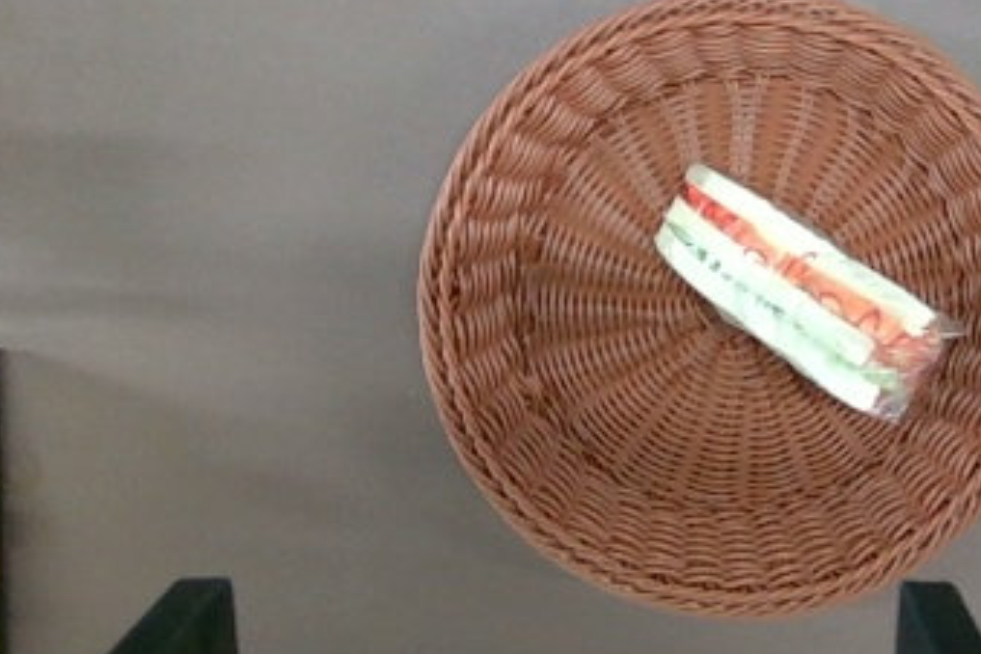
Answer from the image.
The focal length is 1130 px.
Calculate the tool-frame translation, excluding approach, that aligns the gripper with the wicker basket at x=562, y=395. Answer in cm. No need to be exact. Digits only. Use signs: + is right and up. -3, -9
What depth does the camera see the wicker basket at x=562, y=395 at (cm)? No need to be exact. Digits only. 57
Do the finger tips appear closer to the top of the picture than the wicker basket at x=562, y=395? no
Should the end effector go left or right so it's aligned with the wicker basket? left
